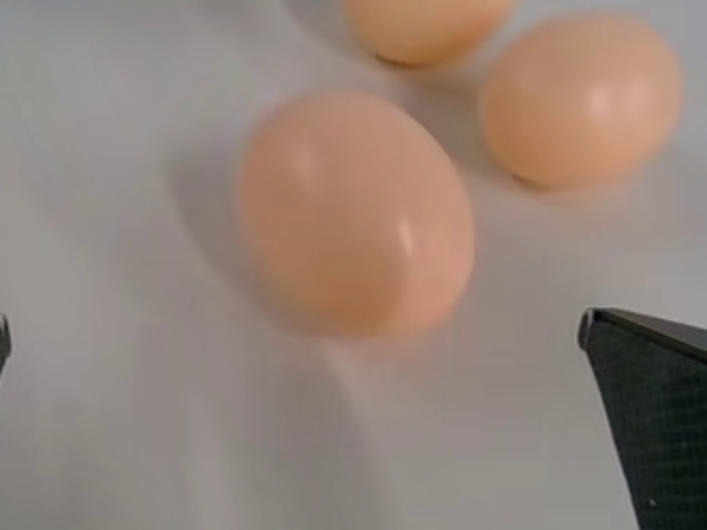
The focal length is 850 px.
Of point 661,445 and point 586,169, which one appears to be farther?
point 586,169

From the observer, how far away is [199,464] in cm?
14.9

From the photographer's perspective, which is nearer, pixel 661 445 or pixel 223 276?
pixel 661 445

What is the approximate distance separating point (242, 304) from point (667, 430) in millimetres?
99

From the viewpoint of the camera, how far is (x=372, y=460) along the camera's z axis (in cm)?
15.6

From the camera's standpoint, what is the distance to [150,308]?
0.552ft

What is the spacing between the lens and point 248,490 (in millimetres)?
147

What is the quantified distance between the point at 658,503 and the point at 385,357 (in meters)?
0.083

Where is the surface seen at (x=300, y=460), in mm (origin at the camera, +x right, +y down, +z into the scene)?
(-10, 36, 153)

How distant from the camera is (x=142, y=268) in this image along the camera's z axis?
17.5cm

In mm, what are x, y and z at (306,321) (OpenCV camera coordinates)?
(-10, 12, 174)

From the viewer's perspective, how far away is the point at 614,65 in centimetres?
20.9

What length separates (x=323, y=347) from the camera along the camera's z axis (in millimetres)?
170

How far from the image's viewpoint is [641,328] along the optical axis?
97mm

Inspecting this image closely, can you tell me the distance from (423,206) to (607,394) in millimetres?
69

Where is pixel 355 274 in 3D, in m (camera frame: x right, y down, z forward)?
(0.000, 0.002, 0.168)

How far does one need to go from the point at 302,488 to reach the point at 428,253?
51 mm

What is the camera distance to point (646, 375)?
9.6 cm

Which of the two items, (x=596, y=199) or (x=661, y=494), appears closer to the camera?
(x=661, y=494)

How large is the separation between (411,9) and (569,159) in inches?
2.36
